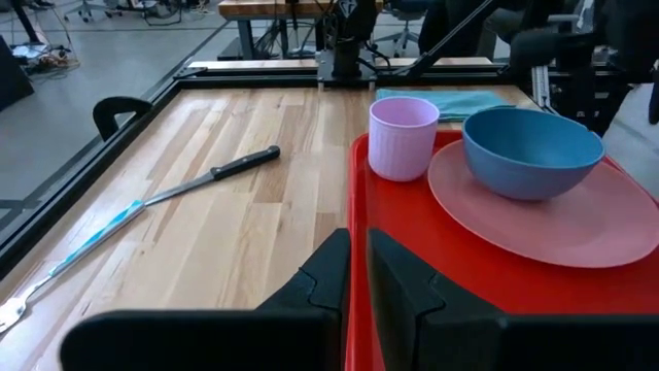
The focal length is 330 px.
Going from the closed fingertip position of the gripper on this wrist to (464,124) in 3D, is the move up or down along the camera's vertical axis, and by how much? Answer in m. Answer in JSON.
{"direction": "up", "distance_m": 0.098}

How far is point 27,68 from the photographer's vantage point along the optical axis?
3.357 m

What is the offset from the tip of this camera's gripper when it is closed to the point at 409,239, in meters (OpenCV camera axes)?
(0.077, 0.038, 0.263)

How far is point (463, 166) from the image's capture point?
1.510ft

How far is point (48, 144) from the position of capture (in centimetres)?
225.9

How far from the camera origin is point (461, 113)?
0.585 meters

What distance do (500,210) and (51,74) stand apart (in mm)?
4386

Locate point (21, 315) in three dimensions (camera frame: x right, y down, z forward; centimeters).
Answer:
(-29.2, 12.0, 31.1)

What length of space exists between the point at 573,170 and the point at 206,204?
1.387 feet

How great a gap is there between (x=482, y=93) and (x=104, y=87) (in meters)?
3.456

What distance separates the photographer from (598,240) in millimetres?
355

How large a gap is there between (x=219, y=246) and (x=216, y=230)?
0.093 ft

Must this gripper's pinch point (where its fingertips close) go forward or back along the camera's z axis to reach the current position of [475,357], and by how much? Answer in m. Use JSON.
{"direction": "back", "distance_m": 0.065}

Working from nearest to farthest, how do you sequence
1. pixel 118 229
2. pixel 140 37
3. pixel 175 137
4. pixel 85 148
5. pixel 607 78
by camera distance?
pixel 118 229
pixel 175 137
pixel 607 78
pixel 85 148
pixel 140 37

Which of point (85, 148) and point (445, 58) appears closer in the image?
point (445, 58)

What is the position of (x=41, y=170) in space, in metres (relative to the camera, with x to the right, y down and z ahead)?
(-1.777, -0.108, 2.016)

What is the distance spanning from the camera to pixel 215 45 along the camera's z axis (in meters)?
3.772

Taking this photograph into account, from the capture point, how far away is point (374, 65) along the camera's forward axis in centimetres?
73.2

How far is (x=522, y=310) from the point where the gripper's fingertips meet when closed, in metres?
0.266

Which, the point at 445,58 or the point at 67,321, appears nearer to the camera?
the point at 67,321

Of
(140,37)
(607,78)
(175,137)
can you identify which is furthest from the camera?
(140,37)

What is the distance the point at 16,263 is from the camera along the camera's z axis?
1.175 ft

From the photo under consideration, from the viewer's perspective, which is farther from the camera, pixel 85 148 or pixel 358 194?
pixel 85 148

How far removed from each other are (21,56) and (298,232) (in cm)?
449.9

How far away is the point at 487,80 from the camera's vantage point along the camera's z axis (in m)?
0.716

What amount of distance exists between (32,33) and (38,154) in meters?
2.511

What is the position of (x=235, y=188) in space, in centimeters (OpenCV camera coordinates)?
(-13.3, 0.0, 45.9)
